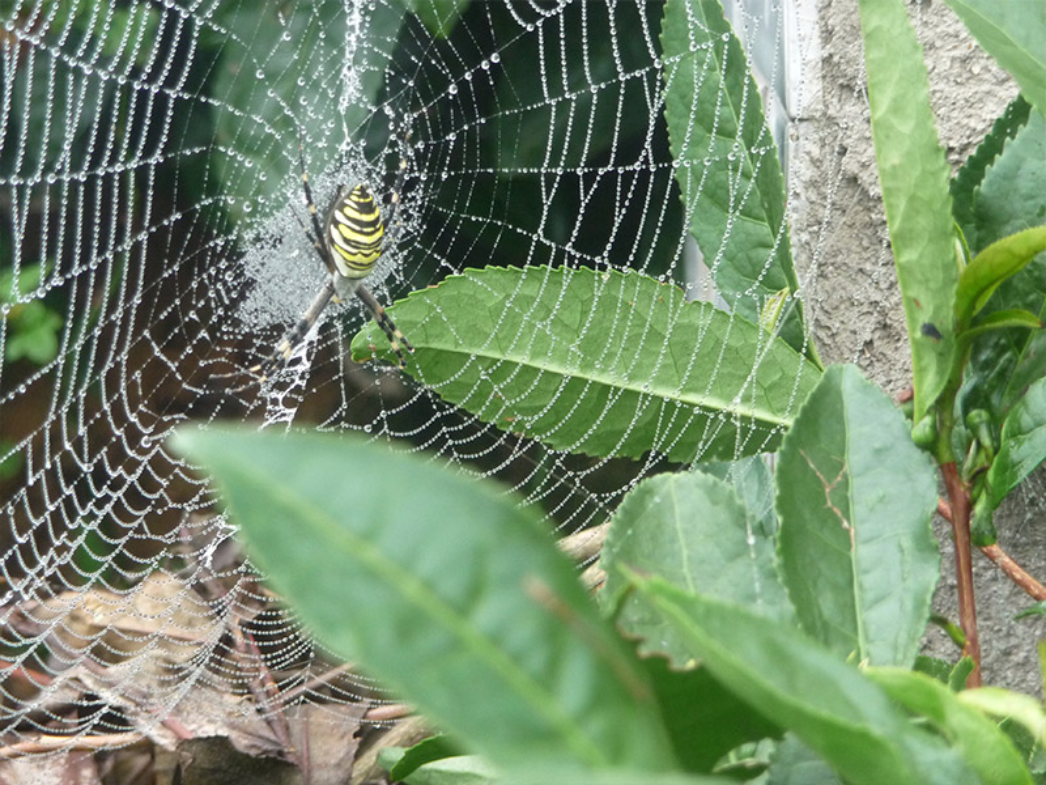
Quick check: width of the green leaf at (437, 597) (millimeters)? 27
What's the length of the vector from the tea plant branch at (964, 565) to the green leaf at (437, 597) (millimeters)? 148
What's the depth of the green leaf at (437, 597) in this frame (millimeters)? 207
